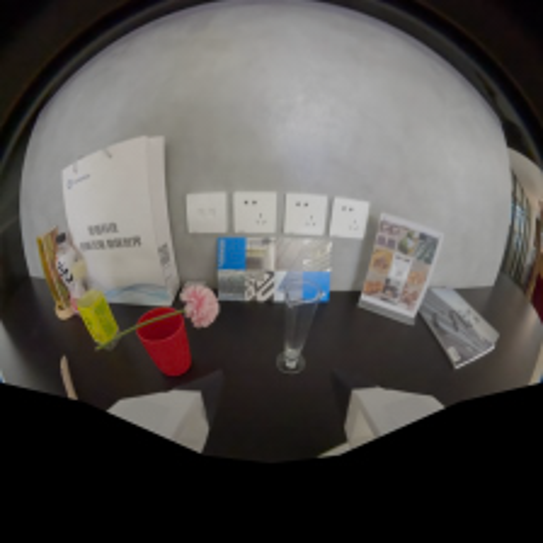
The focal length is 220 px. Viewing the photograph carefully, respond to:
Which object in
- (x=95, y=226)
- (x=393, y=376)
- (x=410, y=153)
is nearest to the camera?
(x=393, y=376)

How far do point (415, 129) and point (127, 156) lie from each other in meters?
0.615

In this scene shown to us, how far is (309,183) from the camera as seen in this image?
0.394 metres

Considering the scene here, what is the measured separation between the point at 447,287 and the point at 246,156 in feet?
2.358

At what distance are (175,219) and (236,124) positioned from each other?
9.25 inches

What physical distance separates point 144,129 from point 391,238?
0.579 metres

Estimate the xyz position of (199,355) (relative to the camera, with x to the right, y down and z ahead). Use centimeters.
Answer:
(-11.9, 13.7, 32.1)

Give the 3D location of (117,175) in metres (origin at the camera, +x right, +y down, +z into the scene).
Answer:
(-0.268, -0.170, 0.264)

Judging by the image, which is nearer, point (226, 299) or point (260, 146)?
point (260, 146)

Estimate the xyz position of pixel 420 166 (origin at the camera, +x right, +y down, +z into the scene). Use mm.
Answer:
(363, -261, 367)

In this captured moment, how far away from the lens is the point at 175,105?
296mm

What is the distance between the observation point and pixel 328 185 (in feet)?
1.301

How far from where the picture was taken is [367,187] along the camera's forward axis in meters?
0.398

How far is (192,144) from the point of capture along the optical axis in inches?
13.54

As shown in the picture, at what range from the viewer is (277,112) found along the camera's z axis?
1.065 feet

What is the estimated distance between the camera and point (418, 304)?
1.262ft

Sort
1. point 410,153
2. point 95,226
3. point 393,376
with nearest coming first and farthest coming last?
point 393,376
point 95,226
point 410,153

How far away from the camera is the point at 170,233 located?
16.64 inches

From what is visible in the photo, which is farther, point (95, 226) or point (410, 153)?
point (410, 153)

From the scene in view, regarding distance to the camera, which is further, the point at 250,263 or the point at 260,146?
the point at 250,263

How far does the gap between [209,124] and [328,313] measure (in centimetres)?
46.1

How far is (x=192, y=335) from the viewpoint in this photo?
358 millimetres

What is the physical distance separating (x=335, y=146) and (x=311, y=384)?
435mm
